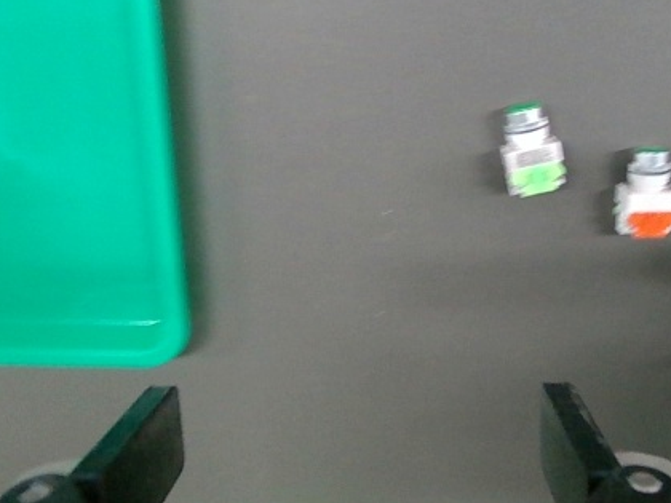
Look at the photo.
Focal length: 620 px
Q: In which direction, right or left, would the green-capped white button at (529,155) travel across the frame if it were brought toward the middle?
A: left
Q: Which way should the gripper move sideways to back away from the green-capped white button at (529,155), right or left, from the camera's view?
A: left
